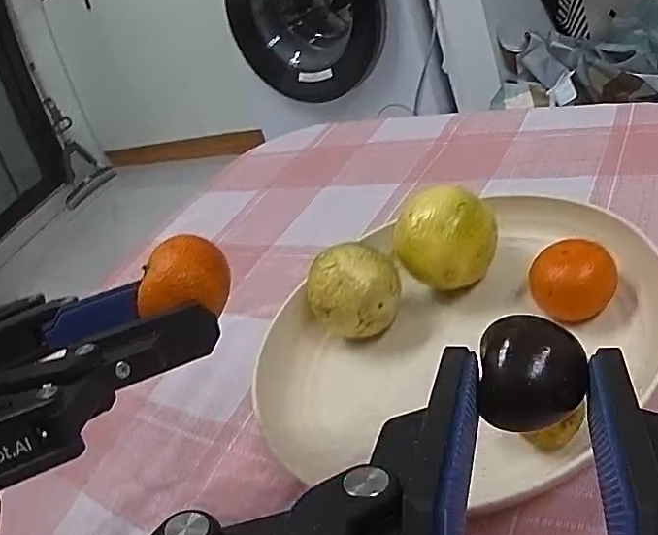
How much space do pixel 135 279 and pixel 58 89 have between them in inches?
90.65

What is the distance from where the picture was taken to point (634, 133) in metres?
0.369

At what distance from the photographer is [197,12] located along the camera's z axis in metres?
1.746

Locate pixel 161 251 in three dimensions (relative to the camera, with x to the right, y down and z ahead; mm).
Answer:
(-62, -5, 212)

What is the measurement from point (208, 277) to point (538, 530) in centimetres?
14.5

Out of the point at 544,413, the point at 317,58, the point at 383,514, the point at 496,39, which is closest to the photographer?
the point at 383,514

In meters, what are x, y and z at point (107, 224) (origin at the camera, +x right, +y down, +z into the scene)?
(-0.838, -0.138, 2.098)

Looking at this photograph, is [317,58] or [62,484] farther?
[317,58]

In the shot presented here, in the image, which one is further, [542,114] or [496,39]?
[496,39]

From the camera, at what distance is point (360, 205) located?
437 mm

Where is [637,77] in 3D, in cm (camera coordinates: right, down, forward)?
(70.5, -45.3, 120.5)

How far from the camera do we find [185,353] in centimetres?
19.9

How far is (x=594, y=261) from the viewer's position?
0.773 ft

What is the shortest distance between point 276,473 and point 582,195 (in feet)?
0.784

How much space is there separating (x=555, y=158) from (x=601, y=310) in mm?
175

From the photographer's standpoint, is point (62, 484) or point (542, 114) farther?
point (542, 114)

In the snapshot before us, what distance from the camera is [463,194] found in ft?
0.936

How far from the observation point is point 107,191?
2.416 m

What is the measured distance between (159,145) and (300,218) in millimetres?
2018

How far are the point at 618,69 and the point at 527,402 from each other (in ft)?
4.485

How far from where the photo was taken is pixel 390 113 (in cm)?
145.3

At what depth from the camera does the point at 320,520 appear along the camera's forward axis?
0.073m

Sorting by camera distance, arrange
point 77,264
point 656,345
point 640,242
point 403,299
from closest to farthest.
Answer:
point 656,345, point 640,242, point 403,299, point 77,264
